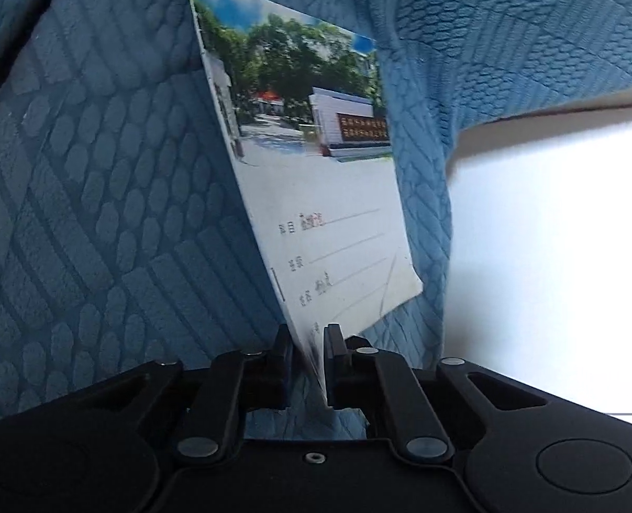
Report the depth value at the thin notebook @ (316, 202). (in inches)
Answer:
7.3 inches
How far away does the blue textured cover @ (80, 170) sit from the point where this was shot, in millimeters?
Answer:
102 millimeters
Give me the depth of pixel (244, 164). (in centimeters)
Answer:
15.2 centimeters
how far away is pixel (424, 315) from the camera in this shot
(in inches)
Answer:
11.4 inches
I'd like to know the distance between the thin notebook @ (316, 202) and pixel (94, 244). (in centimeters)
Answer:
10.7 centimeters
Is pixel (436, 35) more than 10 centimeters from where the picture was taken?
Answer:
Yes
